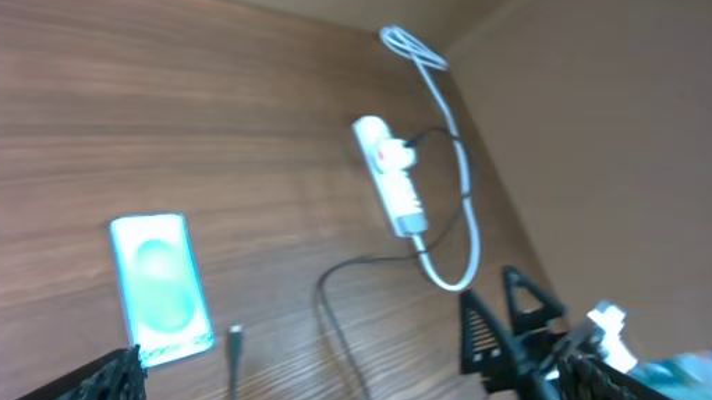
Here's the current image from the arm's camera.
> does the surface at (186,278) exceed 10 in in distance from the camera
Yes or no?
Yes
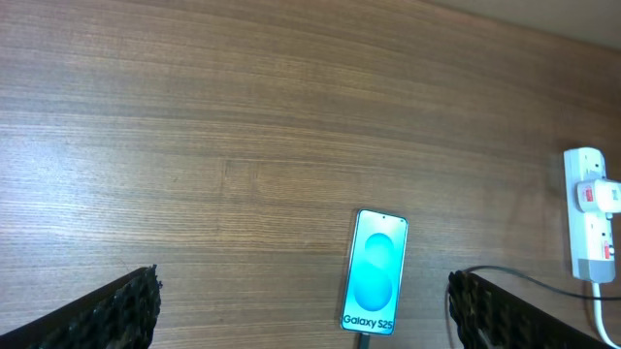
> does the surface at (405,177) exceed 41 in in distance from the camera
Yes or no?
No
